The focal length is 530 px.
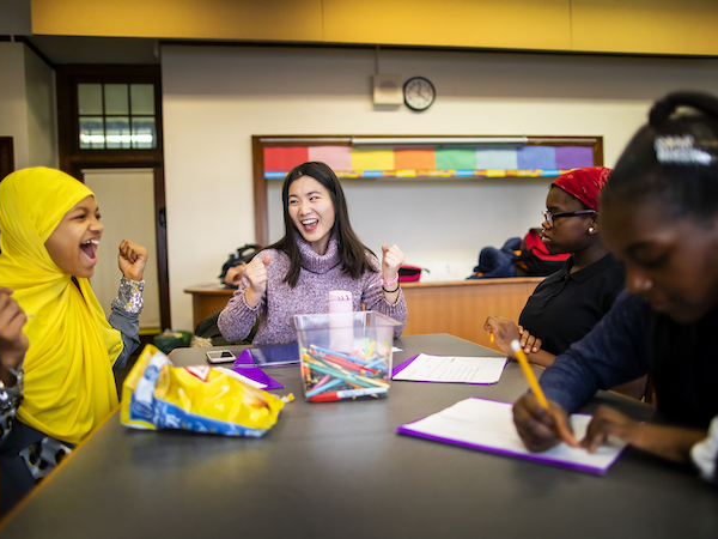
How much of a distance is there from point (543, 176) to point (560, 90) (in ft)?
2.62

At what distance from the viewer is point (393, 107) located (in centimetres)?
450

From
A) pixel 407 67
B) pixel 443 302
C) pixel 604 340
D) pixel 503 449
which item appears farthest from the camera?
pixel 407 67

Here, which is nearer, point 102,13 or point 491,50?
point 102,13

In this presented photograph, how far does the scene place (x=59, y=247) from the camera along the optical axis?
1340 mm

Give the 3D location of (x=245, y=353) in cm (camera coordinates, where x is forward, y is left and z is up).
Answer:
(151, 32, -24)

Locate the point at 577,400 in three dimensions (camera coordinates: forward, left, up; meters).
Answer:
(0.94, -0.39, -0.23)

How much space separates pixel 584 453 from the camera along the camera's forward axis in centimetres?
74

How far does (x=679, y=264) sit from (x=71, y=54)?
543 centimetres

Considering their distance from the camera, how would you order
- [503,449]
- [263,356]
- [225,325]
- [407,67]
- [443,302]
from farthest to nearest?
[407,67] → [443,302] → [225,325] → [263,356] → [503,449]

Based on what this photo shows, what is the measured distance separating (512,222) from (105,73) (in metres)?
4.09

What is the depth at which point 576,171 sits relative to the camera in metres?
1.61

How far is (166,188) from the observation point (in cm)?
434

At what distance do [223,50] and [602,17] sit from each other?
3.15m

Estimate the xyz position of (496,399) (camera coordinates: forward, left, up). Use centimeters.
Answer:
(104, -27, -26)

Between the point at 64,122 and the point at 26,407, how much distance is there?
185 inches

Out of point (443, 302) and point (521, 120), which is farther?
point (521, 120)

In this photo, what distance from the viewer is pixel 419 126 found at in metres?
4.54

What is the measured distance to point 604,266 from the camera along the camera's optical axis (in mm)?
1519

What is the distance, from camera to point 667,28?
4.52 m

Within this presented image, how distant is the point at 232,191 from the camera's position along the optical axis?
4389 millimetres

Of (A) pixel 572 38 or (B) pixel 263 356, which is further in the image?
(A) pixel 572 38

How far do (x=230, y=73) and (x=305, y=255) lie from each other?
9.71 ft
